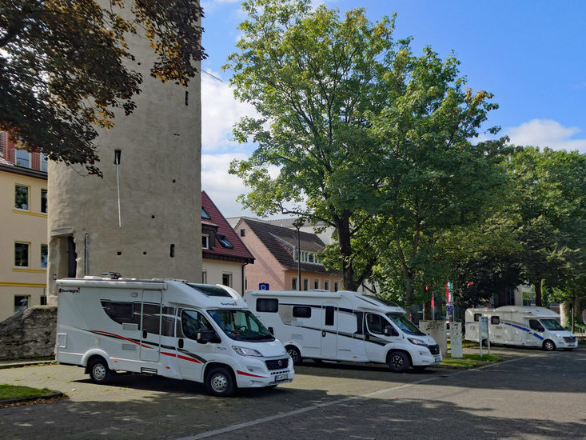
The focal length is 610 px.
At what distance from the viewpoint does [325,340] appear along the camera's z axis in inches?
815

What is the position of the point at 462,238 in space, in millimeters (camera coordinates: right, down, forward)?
(8452, 936, 30665)

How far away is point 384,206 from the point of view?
23289mm

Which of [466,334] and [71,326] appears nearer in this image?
[71,326]

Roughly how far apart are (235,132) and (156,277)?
8.81 metres

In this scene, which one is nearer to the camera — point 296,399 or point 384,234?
point 296,399

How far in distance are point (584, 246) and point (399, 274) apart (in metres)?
16.9

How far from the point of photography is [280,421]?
35.2 ft

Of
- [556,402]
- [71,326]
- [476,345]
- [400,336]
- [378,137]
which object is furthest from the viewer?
[476,345]

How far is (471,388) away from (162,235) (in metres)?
13.7

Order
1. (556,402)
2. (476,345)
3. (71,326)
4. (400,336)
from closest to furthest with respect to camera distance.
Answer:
(556,402), (71,326), (400,336), (476,345)

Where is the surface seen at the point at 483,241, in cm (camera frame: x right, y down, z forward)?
(961, 107, 3106)

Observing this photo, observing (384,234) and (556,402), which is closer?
(556,402)

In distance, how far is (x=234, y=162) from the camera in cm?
2992

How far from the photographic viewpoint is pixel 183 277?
2519 cm

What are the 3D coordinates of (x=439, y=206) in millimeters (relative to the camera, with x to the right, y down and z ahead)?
(5691, -545, 23913)

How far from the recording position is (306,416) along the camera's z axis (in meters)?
11.2

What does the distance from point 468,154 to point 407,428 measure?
48.0ft

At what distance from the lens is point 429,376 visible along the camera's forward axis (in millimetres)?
18981

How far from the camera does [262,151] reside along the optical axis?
29.0 metres

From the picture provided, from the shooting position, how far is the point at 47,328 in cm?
2305

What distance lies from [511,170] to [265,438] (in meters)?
32.3

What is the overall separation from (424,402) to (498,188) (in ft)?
43.1
